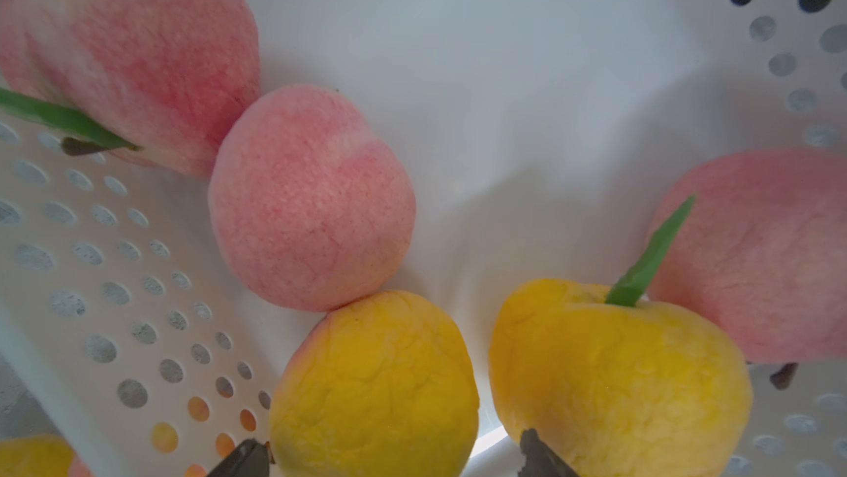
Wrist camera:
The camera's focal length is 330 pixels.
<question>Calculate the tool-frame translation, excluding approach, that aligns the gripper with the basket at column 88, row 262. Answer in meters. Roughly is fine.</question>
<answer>left by 0.10 meters, up by 0.04 meters</answer>
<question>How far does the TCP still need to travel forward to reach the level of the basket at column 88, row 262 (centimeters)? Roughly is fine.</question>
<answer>3 centimeters</answer>
